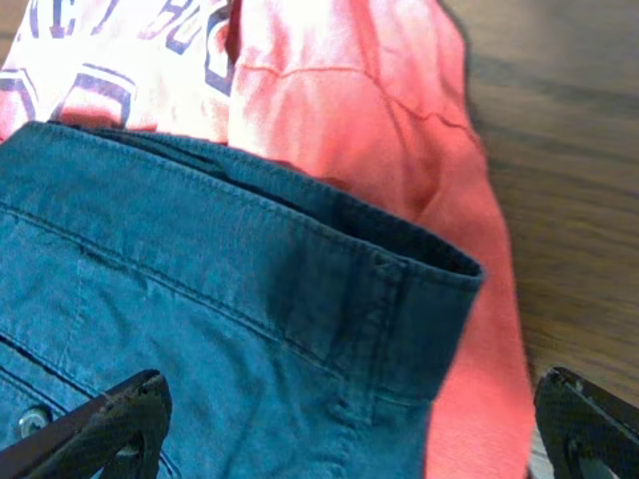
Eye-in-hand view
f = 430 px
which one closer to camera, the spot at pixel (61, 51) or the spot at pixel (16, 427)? spot at pixel (16, 427)
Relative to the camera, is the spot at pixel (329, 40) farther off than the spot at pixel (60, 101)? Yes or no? no
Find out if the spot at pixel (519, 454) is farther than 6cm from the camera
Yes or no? yes
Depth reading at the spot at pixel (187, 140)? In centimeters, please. 16.0
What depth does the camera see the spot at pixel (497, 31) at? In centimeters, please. 16.9
